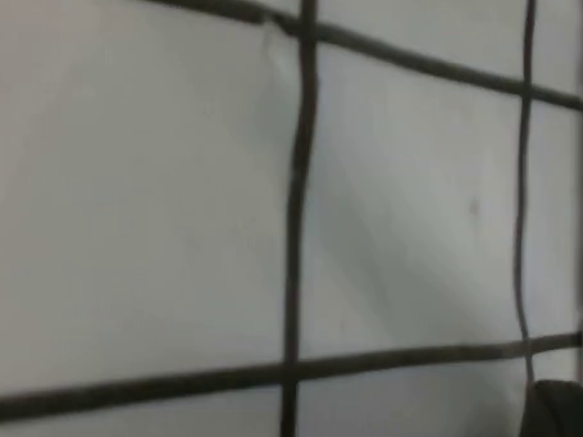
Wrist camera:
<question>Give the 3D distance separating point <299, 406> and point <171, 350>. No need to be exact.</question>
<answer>Approximately 2 cm</answer>
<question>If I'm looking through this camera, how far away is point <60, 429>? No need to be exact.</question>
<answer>Approximately 8 cm</answer>
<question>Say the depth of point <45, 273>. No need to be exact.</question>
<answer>Approximately 8 cm</answer>
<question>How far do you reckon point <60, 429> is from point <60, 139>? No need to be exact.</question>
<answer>Approximately 3 cm</answer>
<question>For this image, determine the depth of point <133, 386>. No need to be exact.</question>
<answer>Approximately 9 cm</answer>
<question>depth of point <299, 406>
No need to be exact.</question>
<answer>Approximately 10 cm</answer>
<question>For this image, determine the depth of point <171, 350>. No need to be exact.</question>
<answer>Approximately 9 cm</answer>
